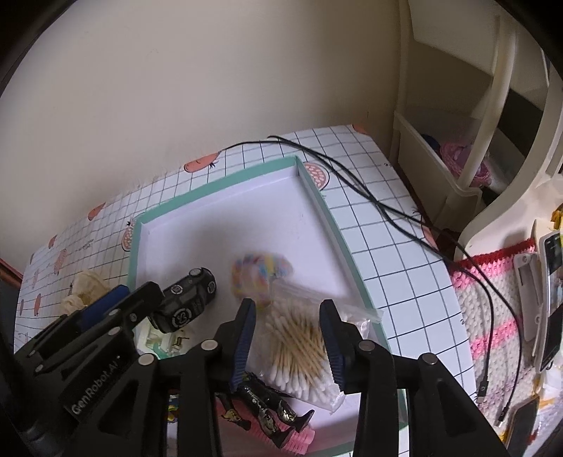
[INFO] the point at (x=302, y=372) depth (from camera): 132 mm
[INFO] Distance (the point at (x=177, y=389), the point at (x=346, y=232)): 199 mm
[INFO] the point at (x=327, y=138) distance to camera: 297 mm
